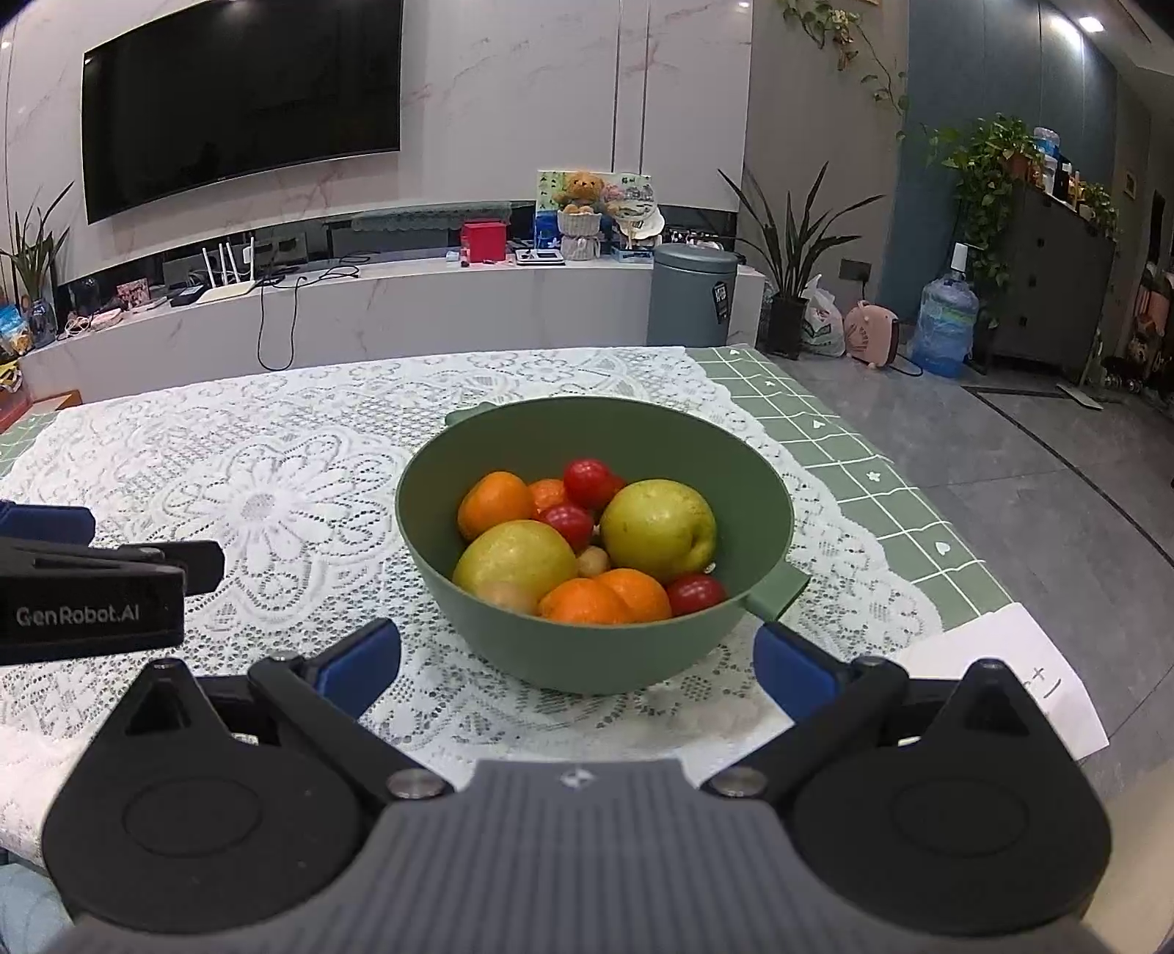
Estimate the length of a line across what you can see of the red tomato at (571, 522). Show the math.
Real size: about 2.8 cm
Edges: (554, 507), (591, 539)
Size in the image = sqrt((591 - 554)^2 + (539 - 507)^2) = 49 px
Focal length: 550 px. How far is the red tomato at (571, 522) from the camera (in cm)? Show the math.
Distance = focal length * real size / size in the image = 550 * 2.8 / 49 = 31.4 cm
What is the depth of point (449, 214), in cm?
168.4
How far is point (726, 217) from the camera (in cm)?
182.5
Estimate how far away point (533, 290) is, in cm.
160.3
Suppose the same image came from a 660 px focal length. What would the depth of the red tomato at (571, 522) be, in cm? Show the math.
Distance = focal length * real size / size in the image = 660 * 2.8 / 49 = 37.7 cm
